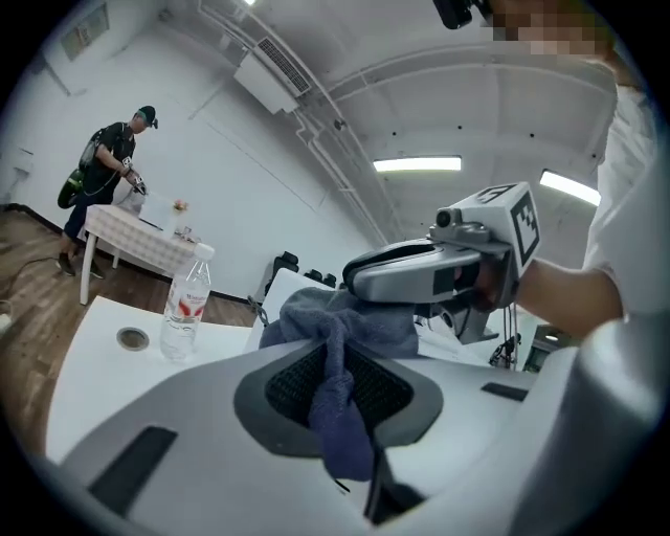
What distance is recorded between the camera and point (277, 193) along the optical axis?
2.44 metres

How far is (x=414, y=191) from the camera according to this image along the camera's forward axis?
3414 mm

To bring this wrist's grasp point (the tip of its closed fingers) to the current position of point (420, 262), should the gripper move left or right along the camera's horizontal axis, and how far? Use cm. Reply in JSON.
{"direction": "right", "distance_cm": 5.1}

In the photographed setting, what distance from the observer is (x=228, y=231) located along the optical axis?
2.04m

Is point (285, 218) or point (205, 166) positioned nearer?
point (205, 166)

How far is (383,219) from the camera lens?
4694 mm

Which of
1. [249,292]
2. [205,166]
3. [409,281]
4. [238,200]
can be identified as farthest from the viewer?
[249,292]

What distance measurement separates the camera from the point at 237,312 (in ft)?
6.62

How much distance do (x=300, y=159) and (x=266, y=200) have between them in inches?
40.65

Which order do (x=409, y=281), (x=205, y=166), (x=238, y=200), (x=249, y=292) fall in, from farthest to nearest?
1. (x=249, y=292)
2. (x=238, y=200)
3. (x=205, y=166)
4. (x=409, y=281)

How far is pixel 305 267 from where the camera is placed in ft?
10.75

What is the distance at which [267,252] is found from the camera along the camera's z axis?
8.509 feet

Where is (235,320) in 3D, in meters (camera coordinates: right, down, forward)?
(-1.280, 0.723, 1.779)

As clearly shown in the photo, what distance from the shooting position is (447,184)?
8.829 feet

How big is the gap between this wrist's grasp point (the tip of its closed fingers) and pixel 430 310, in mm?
119

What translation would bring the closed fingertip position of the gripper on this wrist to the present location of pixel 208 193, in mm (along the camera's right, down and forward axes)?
(-1693, -1017, 1575)

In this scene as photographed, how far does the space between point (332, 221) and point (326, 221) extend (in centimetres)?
19.0

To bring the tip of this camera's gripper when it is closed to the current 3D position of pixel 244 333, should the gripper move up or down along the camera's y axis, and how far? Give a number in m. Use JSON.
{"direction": "down", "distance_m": 0.177}

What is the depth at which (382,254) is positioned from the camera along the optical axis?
0.518 ft

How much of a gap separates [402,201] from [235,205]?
397.4 centimetres

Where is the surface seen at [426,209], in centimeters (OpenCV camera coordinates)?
(247.2, -148.1, 378.2)

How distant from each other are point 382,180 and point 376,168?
1.68 metres

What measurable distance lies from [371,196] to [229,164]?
331.1 centimetres

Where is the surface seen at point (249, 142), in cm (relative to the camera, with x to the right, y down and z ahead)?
(-126.2, -181.8, 183.9)

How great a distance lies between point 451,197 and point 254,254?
13.786ft

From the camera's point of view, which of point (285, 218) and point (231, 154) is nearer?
point (231, 154)

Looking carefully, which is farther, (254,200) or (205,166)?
(254,200)
